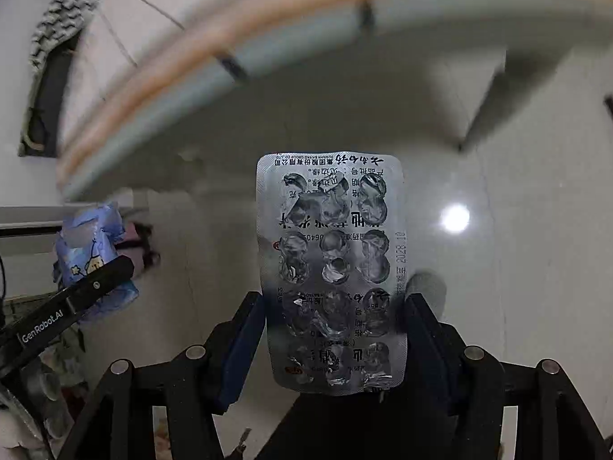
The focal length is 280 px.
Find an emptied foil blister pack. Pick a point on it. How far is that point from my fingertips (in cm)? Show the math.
Where the fingertips would meet: at (335, 303), depth ≈ 12.9 cm
Emptied foil blister pack: at (330, 214), depth ≈ 11.9 cm
Ahead = object depth - fingertip depth = 11.9 - 12.9 = -1.0 cm
Right of the fingertips ≈ -0.2 cm
Down from the fingertips ≈ -4.2 cm
Total distance = sqrt(ahead^2 + right^2 + down^2) = sqrt((-1.0)^2 + (-0.2)^2 + (-4.2)^2) = 4.3 cm
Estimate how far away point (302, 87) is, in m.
0.839
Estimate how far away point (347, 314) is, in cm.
11.7
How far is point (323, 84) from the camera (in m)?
0.833
